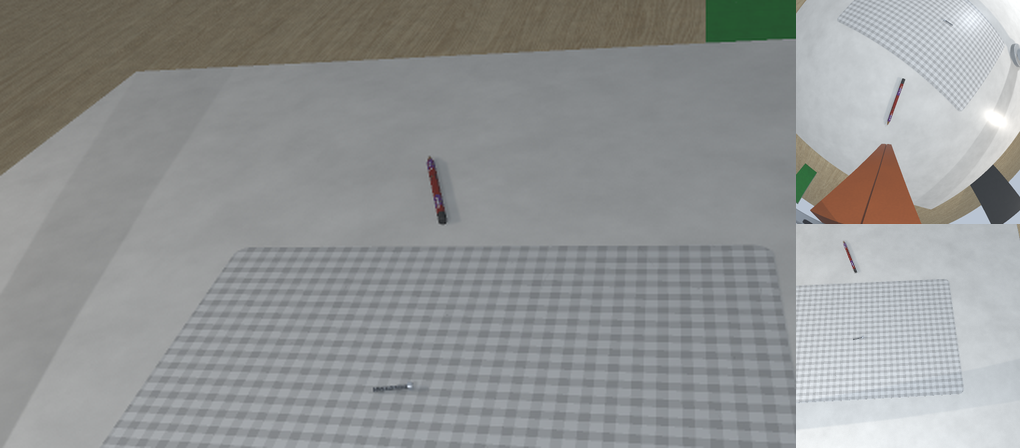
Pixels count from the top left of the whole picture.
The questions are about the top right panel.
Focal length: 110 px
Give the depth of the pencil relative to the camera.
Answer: 26 cm, roughly.
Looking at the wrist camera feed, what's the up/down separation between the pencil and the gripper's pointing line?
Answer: Estimate: 2 cm up.
